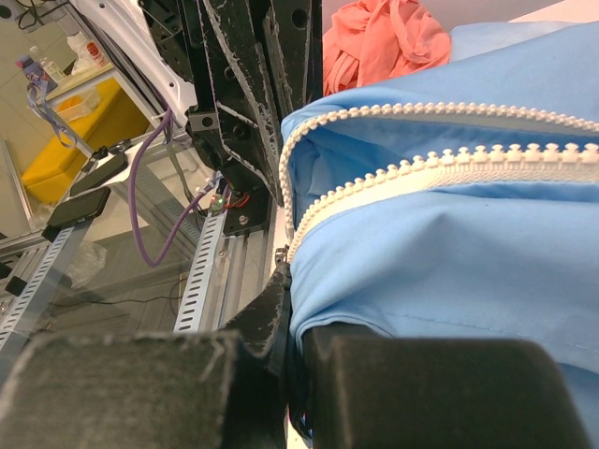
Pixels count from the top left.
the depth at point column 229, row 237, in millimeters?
516 millimeters.
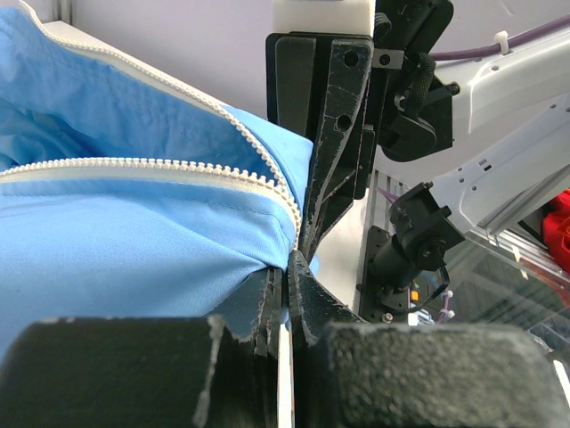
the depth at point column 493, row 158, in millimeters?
392 millimeters.
